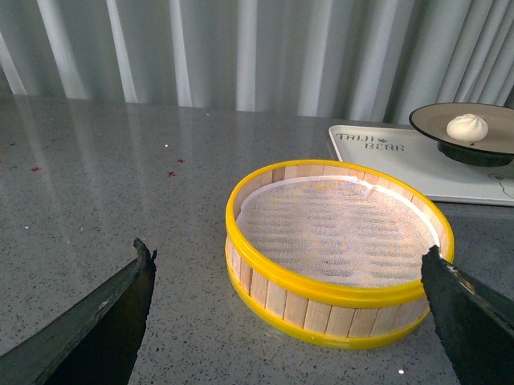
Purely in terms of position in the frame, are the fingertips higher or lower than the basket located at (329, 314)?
higher
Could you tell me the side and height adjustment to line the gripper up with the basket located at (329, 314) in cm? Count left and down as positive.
(-4.7, +13.0)
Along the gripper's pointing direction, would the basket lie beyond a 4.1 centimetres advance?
yep
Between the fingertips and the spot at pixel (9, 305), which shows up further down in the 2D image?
the spot at pixel (9, 305)
